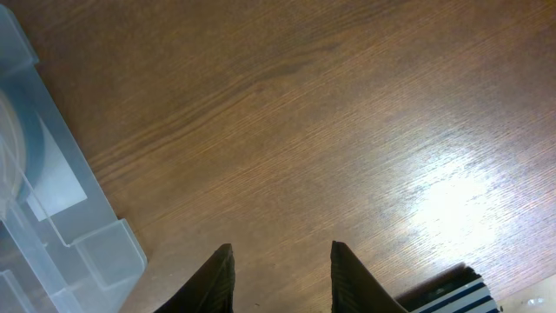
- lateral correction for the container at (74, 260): 25.7 centimeters left
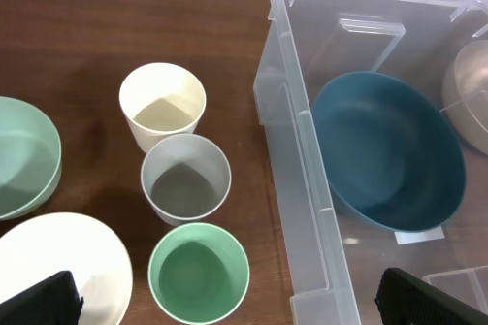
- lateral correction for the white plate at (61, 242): 15.6 centimeters left
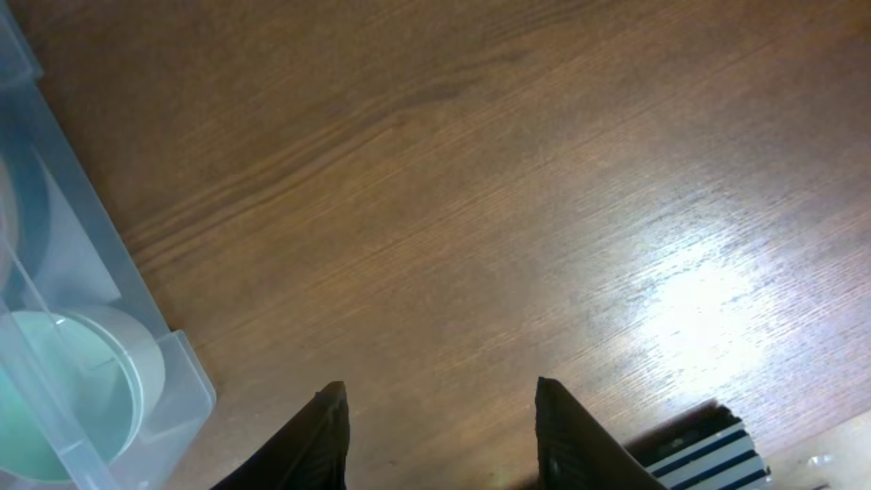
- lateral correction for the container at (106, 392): 22.6 centimeters left
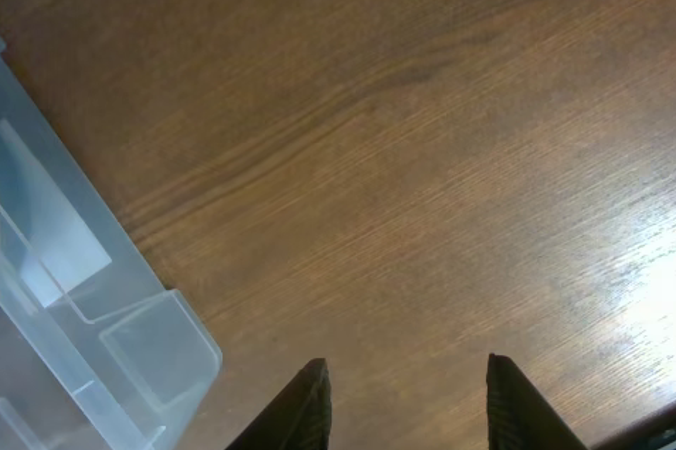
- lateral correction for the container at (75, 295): 24.3 centimeters left
